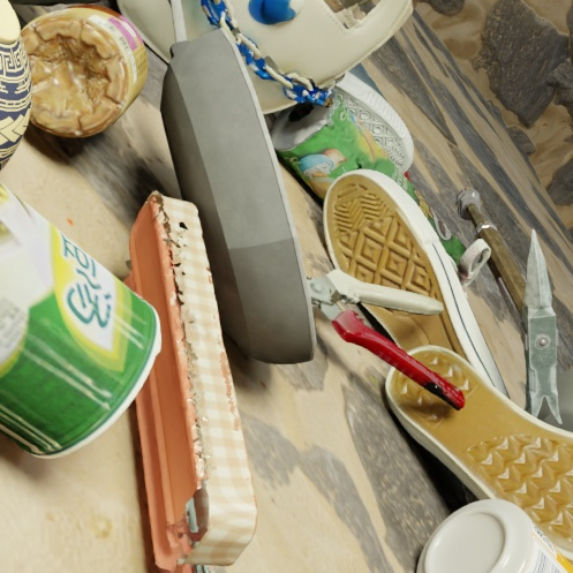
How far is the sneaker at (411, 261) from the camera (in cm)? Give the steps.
Edges: (356, 169), (504, 393)
Actual size parallel to the image plane: about 21.7 cm
Size in the image = sqrt((504 - 356)^2 + (393 - 169)^2) = 268 px
Focal length: about 1060 px
Depth = focal length * actual size / size in the image = 1060 * 21.7 / 268 = 85.8 cm
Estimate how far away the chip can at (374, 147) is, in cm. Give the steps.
Edges: (362, 85), (455, 259)
Actual size parallel to the image plane: about 17.4 cm
Size in the image = sqrt((455 - 362)^2 + (259 - 85)^2) = 197 px
Depth = focal length * actual size / size in the image = 1060 * 17.4 / 197 = 93.6 cm
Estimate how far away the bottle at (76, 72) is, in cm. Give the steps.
Edges: (84, 4), (84, 137)
Actual size parallel to the image plane: about 7.1 cm
Size in the image = 137 - 4 = 133 px
Depth = focal length * actual size / size in the image = 1060 * 7.1 / 133 = 56.6 cm
